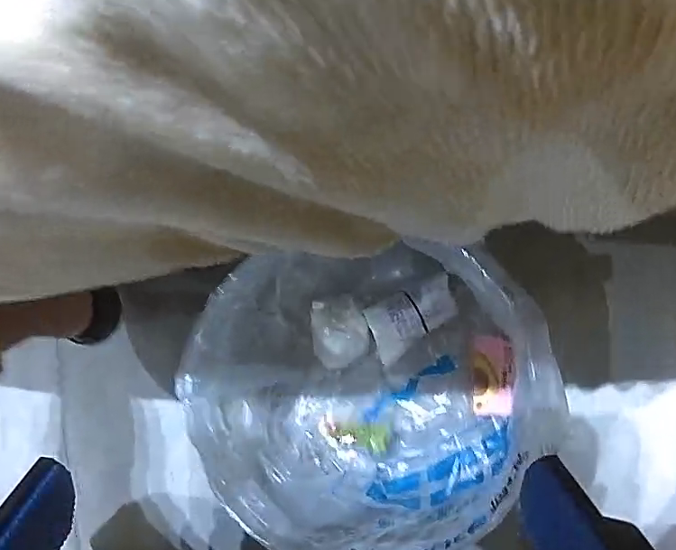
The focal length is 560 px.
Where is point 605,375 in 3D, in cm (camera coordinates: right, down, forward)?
(22.7, 8.0, 42.4)

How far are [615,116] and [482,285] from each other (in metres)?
0.28

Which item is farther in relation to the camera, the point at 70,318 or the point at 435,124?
the point at 70,318

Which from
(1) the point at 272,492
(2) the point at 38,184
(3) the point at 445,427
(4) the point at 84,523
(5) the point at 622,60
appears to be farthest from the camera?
(4) the point at 84,523

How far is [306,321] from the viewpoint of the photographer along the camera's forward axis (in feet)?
1.55

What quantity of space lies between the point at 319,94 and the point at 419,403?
42.3 centimetres

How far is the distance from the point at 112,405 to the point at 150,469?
0.09m

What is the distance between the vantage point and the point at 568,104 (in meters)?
0.07

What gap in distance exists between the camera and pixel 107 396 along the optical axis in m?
0.60

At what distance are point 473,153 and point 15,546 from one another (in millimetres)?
100

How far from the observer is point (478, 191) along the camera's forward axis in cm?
9.9

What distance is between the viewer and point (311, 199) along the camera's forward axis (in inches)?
3.81

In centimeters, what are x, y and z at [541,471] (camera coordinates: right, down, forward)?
(4.6, 4.2, 11.1)

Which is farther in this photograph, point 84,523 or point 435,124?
point 84,523

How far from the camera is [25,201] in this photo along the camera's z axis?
8.8 cm

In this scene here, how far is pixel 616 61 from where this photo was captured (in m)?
0.06

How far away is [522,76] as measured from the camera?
0.06 meters
